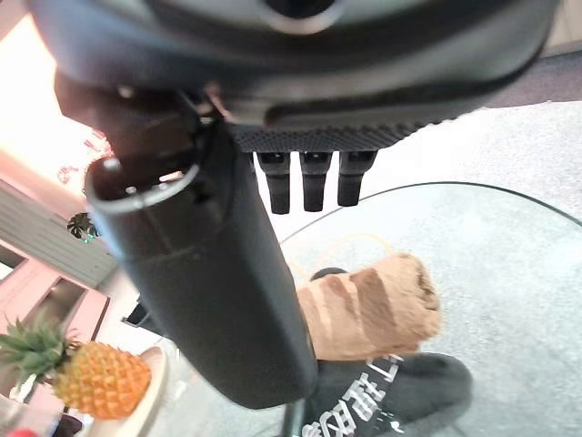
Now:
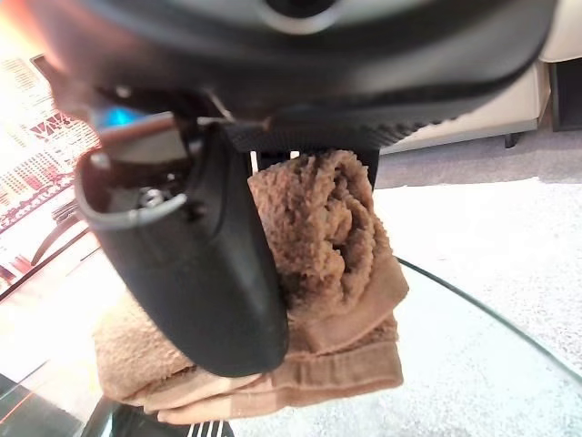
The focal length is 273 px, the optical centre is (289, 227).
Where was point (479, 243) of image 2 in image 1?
out of view
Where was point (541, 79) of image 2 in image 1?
out of view
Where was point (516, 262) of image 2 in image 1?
out of view
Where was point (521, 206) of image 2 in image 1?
out of view
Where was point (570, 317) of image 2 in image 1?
out of view
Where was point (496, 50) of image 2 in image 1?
on the gripper
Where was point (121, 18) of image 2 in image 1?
on the gripper
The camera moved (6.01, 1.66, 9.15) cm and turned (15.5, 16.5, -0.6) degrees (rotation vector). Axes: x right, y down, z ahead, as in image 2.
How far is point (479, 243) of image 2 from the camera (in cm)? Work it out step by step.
Match in image 1: out of view, so can't triangulate
Depth by eye ≈ 57.2 cm
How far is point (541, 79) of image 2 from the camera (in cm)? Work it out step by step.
Match in image 1: out of view, so can't triangulate
Depth by eye ≈ 56.0 cm
